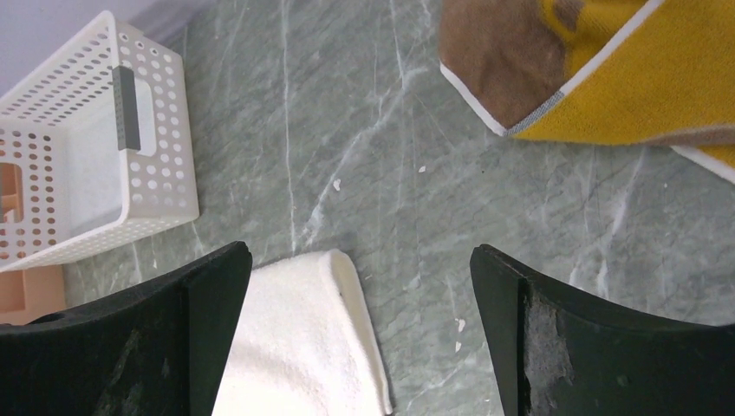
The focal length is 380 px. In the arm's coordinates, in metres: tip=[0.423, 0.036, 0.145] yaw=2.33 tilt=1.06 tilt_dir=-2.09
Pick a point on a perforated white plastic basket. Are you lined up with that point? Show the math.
Perforated white plastic basket: pixel (160, 173)
Going straight down, the gripper lands at: (455, 251)
Offset right in the image: about -0.270 m
Offset up in the image: about 0.074 m
Image right, in the arm's axes = (cos(yaw), sin(yaw)) = (cos(2.33), sin(2.33)) = (-0.688, 0.725)
Image up, in the arm's axes = (-sin(yaw), cos(yaw)) = (-0.725, -0.688)
Move = offset right * image right + offset up * image up = -0.270 * (-0.688, 0.725) + 0.074 * (-0.725, -0.688) = (0.132, -0.247) m
Goal = tip + move = (0.423, 0.036) + (0.132, -0.247) = (0.555, -0.211) m
Length of the move = sqrt(0.132^2 + (-0.247)^2) = 0.280 m
Lined up (within 0.02 m)? 0.280 >= 0.02, so no
